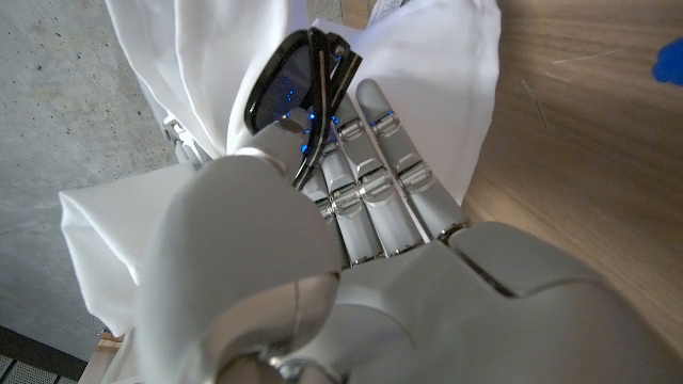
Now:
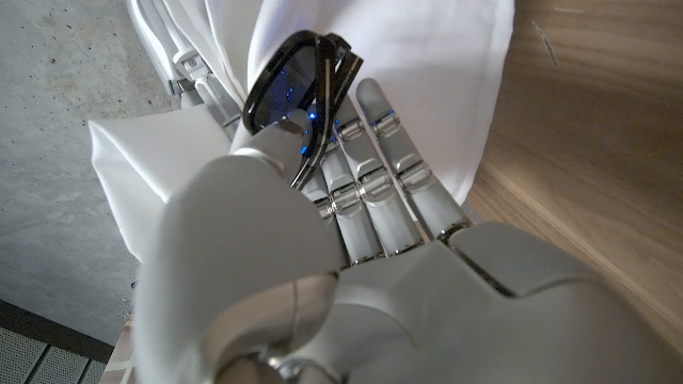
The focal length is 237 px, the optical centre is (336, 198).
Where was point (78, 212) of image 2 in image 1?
[56, 221]
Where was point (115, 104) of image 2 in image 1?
[103, 113]
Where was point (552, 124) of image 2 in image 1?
[541, 180]
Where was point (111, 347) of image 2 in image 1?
[84, 362]
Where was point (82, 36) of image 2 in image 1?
[72, 45]
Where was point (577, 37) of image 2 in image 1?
[566, 104]
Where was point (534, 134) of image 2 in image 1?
[523, 187]
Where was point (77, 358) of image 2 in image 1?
[45, 375]
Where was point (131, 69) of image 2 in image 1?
[122, 80]
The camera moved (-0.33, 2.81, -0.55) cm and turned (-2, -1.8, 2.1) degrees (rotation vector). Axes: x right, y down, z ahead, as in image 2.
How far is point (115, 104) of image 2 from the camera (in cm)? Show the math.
In image 1: (103, 113)
Lens distortion: small, but non-square pixels can throw off triangulation
Depth ~ 62.8 cm
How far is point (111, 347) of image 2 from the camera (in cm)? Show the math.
In image 1: (84, 362)
Lens distortion: small, but non-square pixels can throw off triangulation
Depth ~ 121.2 cm
